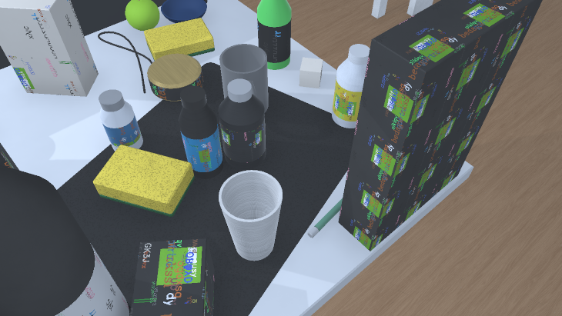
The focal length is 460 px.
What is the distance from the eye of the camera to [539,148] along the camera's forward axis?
1.796 meters

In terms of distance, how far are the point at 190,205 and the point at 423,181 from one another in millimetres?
300

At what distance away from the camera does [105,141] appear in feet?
2.269

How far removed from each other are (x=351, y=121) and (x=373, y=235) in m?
0.213

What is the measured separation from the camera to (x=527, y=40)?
2261mm

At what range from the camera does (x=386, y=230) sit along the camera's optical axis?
56.3cm

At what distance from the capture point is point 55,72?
2.360ft

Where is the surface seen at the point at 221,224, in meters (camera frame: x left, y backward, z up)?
(0.077, -0.599, -0.086)

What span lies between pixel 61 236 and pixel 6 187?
5.2 centimetres

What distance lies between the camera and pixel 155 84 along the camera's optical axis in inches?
28.56

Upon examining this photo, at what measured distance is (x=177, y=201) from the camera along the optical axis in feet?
1.990

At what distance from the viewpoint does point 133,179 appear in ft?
1.980

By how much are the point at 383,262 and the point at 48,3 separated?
119.1 centimetres

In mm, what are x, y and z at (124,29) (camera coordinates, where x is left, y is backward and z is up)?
(290, -873, 239)

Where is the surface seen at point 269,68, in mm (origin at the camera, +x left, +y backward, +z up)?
(20, -800, 155)

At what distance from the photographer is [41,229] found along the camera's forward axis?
0.316 metres
